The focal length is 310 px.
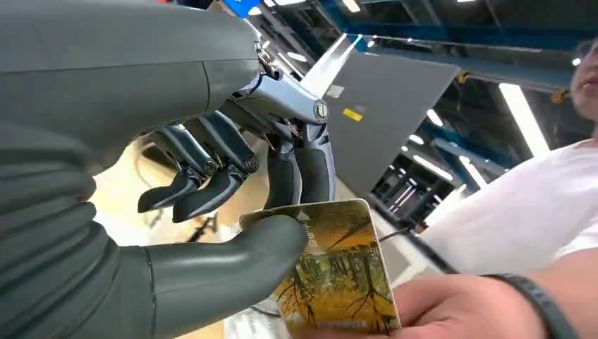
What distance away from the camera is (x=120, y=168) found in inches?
21.57

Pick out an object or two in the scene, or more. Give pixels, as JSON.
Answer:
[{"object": "card", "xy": [334, 272]}]
